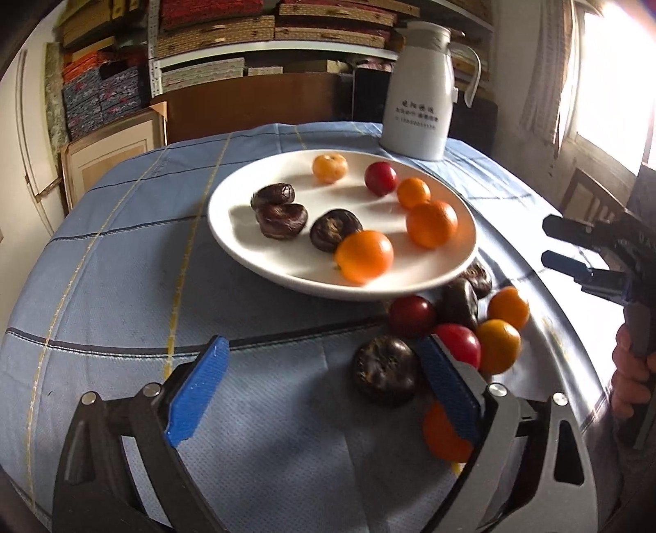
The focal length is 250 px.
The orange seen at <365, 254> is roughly 39 millimetres across.
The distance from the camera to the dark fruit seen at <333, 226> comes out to 199 millimetres.
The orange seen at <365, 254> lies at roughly 165 millimetres from the camera.
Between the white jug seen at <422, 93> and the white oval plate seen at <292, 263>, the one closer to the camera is the white oval plate.
